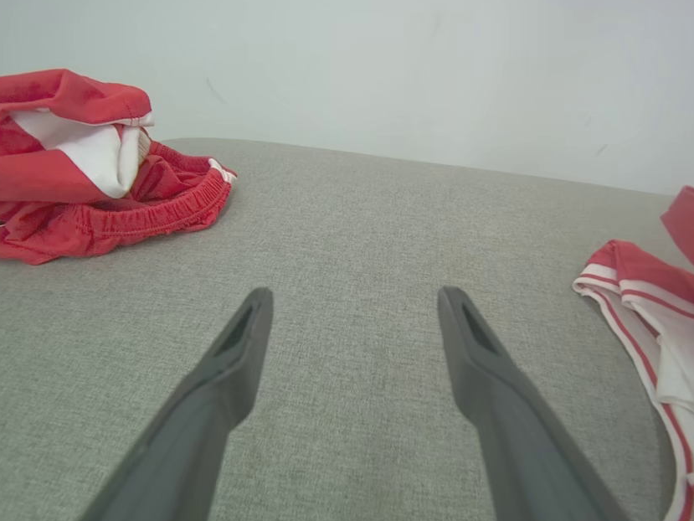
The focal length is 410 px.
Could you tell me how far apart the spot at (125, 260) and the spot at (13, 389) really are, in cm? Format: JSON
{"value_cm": 10}
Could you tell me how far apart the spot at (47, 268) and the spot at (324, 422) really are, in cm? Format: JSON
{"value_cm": 22}
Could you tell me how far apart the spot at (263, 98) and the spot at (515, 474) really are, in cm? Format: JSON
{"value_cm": 64}
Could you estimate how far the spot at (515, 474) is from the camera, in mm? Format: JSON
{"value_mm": 64}
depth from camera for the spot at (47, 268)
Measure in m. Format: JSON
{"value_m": 0.26}
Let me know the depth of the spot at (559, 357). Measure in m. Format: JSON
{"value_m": 0.22}
